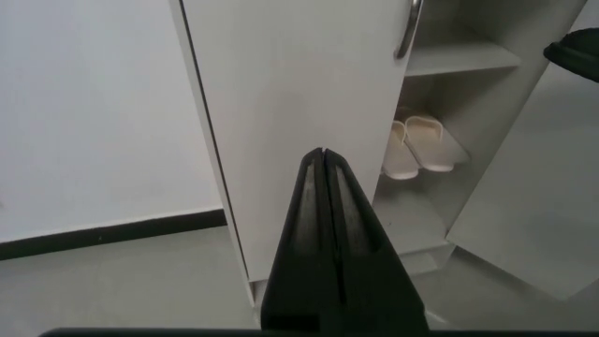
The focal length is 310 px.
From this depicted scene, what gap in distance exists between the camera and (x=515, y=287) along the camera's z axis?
848 millimetres

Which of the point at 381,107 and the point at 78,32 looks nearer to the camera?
the point at 381,107

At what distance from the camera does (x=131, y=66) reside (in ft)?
1.94

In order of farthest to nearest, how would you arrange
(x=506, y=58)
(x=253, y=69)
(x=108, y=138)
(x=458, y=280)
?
(x=458, y=280) > (x=108, y=138) > (x=506, y=58) > (x=253, y=69)

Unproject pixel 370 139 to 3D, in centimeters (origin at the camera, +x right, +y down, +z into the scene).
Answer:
(10.5, -4.9, 44.9)

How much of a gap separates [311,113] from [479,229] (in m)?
0.54

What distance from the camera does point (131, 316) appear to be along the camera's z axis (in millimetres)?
777

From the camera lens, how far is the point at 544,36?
466 millimetres

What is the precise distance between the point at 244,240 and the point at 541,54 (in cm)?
56.7

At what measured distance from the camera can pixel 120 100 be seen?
63.3cm

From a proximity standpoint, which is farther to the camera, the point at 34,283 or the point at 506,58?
the point at 34,283

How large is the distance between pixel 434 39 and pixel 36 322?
1119 mm

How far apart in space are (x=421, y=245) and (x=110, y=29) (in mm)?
812

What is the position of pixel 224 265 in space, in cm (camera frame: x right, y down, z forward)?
(-21.1, 26.5, 87.4)

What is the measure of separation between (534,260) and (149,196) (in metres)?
0.93

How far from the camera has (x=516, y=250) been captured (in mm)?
660

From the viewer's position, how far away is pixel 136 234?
0.91 meters

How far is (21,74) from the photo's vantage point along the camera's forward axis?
564mm

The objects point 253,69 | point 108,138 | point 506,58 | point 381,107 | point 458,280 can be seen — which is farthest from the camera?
point 458,280

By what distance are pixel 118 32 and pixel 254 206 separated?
402 mm

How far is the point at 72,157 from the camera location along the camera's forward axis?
0.70m

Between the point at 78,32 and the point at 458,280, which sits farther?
the point at 458,280

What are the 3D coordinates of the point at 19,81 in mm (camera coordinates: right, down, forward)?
(-524, -170, 572)
